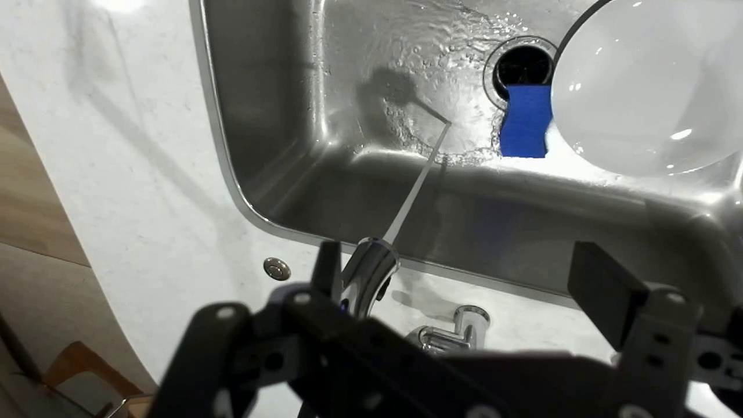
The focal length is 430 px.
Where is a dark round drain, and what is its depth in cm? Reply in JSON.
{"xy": [525, 64], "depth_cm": 64.4}
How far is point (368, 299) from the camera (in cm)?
38.1
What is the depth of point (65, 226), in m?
2.66
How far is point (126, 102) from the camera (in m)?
0.58
